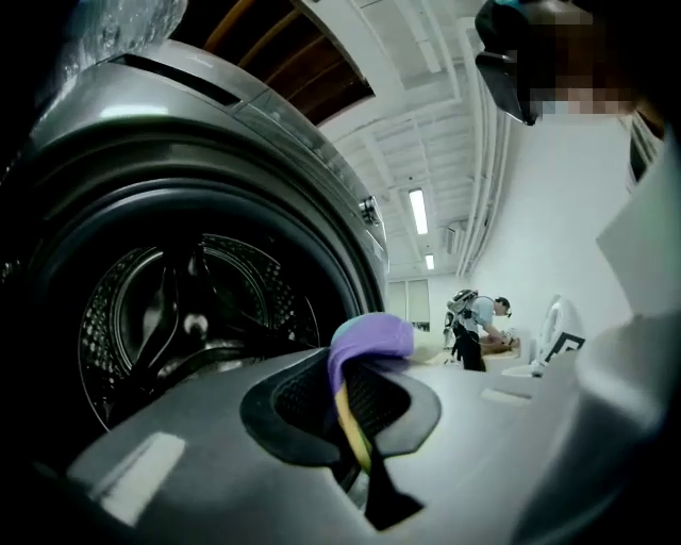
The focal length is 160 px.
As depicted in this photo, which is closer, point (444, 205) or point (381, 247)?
point (381, 247)

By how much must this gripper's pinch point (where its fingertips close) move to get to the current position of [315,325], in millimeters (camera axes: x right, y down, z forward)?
(-47, 45, 171)

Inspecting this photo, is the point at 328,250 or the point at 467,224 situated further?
the point at 467,224

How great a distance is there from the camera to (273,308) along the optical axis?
1.796 ft

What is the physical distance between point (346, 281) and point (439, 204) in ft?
10.901

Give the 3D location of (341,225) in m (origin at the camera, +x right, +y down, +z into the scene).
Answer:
(0.005, -0.064, 0.222)

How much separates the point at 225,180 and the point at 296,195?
0.079 metres

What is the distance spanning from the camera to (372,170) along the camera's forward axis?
212.7 centimetres

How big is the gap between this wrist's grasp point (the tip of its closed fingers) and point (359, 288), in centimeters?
14.3

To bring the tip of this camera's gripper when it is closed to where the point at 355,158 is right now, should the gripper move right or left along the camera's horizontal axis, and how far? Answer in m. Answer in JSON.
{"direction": "right", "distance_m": 0.248}

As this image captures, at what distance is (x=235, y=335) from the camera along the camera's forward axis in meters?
0.489

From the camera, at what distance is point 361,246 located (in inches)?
9.61

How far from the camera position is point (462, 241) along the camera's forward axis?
3286mm

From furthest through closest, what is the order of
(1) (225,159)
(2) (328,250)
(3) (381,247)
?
(3) (381,247) > (2) (328,250) > (1) (225,159)

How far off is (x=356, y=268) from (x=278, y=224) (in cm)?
13.9

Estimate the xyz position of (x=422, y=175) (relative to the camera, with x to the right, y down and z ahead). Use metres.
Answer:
(1.305, -1.457, 2.075)

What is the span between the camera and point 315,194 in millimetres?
187

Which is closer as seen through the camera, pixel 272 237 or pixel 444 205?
pixel 272 237

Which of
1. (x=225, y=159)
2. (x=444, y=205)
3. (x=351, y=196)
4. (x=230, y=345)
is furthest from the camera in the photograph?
(x=444, y=205)

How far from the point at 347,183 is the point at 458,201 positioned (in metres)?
3.336

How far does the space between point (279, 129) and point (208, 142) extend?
9.2 centimetres

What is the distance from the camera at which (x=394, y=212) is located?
2.955 m

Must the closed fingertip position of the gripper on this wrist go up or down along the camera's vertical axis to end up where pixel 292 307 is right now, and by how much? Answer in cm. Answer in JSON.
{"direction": "down", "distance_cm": 6.2}

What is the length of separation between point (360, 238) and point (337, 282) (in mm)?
81

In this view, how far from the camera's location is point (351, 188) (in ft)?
0.854

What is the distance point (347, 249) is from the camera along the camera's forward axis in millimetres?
236

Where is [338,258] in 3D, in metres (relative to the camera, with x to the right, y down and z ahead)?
(0.002, -0.017, 0.220)
